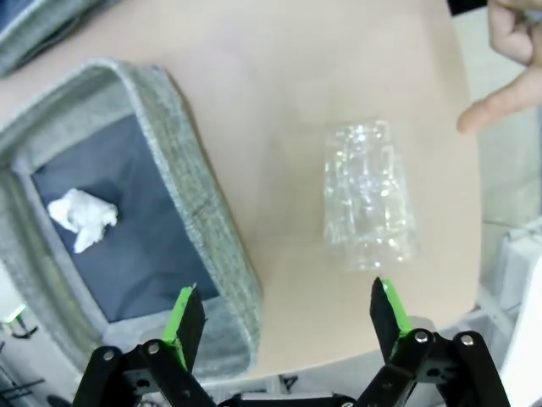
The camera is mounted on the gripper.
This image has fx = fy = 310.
- the cup at (370, 197) camera distance (cm): 28.4
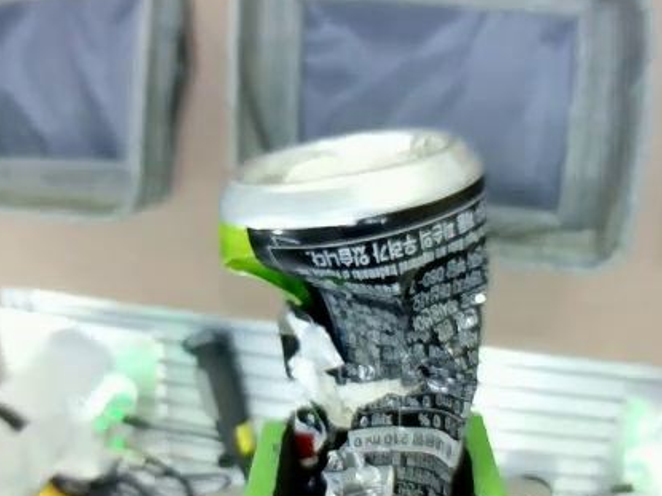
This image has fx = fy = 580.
- the crushed dark silver-black can at (370, 338) camera distance (cm): 10.4
